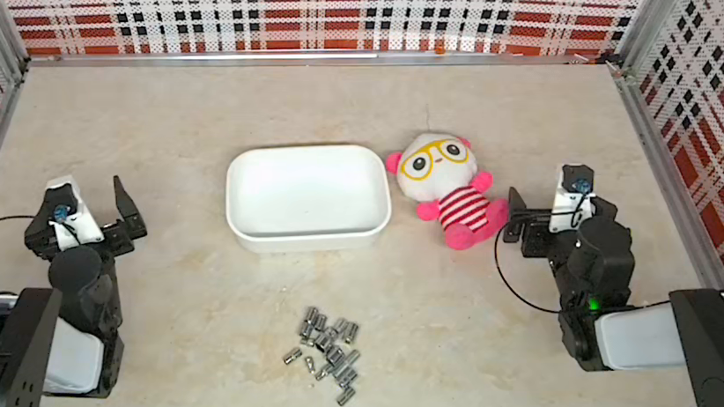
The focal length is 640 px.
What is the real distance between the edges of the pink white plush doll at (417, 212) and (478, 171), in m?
0.115
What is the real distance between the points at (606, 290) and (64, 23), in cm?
101.5
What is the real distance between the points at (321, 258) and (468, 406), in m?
0.280
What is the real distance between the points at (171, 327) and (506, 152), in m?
0.614
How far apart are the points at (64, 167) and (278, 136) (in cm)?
36.3
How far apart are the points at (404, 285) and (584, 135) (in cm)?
44.9
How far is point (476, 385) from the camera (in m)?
0.855
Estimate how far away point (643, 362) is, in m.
0.624
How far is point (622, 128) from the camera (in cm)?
113.4
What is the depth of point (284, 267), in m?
0.968
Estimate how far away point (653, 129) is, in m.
1.185
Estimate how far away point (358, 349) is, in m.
0.883
